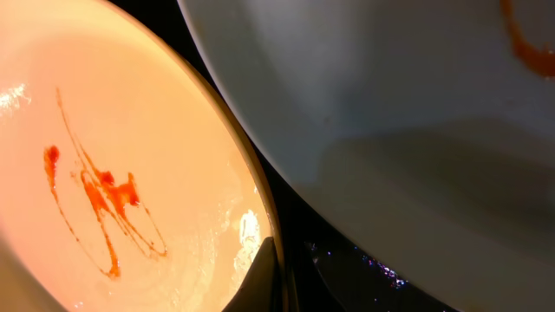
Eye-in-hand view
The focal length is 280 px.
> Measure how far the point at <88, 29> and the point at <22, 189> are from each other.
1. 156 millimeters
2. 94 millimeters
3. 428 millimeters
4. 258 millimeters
2
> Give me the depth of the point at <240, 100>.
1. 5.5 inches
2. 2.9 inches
2
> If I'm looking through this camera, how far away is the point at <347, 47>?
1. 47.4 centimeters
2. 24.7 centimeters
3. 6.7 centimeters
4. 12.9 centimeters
3
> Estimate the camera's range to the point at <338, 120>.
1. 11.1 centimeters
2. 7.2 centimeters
2
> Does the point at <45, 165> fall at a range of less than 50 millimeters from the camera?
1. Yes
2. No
2
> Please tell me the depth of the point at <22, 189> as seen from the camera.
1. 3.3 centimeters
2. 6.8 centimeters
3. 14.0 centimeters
3
